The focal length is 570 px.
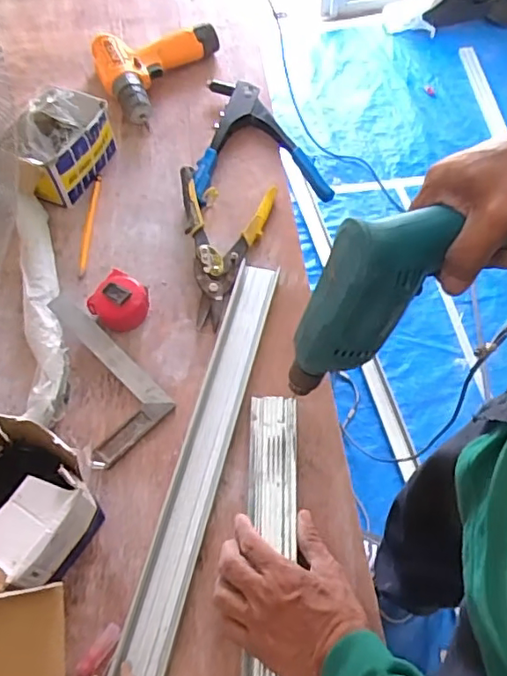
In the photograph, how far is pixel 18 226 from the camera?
72.9cm

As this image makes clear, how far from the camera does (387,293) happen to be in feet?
1.303

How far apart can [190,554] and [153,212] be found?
0.448 m

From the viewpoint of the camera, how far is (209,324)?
27.41 inches

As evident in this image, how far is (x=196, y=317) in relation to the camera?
0.697 meters

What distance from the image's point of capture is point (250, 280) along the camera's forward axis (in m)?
0.728

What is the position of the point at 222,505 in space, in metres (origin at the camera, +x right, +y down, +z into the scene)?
(-0.033, 0.175, 0.598)

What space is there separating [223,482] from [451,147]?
1555 mm

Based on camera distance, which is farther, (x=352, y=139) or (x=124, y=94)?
(x=352, y=139)

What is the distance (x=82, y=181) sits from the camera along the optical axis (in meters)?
0.781

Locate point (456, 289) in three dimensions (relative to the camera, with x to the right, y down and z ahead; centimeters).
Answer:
(14.6, -3.5, 40.2)

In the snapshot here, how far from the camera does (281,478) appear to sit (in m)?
0.597

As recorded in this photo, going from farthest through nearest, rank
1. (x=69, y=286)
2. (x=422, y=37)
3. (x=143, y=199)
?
(x=422, y=37)
(x=143, y=199)
(x=69, y=286)

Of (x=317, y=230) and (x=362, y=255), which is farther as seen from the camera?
(x=317, y=230)

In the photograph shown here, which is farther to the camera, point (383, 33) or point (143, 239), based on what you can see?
point (383, 33)

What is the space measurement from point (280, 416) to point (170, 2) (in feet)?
2.665

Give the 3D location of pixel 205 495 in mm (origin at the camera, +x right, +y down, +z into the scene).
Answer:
(-51, 166, 605)

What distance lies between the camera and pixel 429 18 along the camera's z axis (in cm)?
199.0

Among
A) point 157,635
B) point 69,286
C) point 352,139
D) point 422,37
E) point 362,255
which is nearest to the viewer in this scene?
point 362,255

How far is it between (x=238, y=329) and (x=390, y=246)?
33.6cm

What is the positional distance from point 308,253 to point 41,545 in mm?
1254

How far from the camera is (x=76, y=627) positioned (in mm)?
544

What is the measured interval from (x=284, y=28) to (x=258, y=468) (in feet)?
6.603
